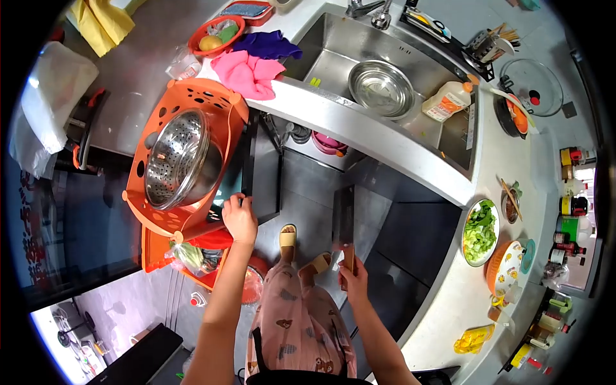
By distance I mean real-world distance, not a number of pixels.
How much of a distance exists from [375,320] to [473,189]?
489mm

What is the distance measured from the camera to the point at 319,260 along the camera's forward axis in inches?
47.08

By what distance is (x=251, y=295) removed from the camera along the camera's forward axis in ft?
3.238

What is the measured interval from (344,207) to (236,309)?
39.0 centimetres

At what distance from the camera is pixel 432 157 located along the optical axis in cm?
46.0

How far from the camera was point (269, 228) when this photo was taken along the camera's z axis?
4.081ft

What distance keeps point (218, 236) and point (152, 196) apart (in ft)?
0.911

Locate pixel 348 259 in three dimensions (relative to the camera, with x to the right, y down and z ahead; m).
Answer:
(0.106, 0.169, 0.487)

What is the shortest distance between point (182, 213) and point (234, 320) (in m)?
0.400

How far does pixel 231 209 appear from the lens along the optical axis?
0.444 metres

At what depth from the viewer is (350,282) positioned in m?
0.441

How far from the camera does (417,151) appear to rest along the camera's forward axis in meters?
0.458

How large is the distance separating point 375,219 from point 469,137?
0.836m

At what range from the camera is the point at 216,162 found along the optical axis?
49.5cm

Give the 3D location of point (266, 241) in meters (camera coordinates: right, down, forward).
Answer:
(-0.269, 0.304, 1.236)

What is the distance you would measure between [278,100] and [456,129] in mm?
705

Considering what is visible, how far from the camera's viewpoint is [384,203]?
1.254 metres

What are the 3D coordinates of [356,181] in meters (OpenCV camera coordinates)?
(0.315, -0.082, 1.266)
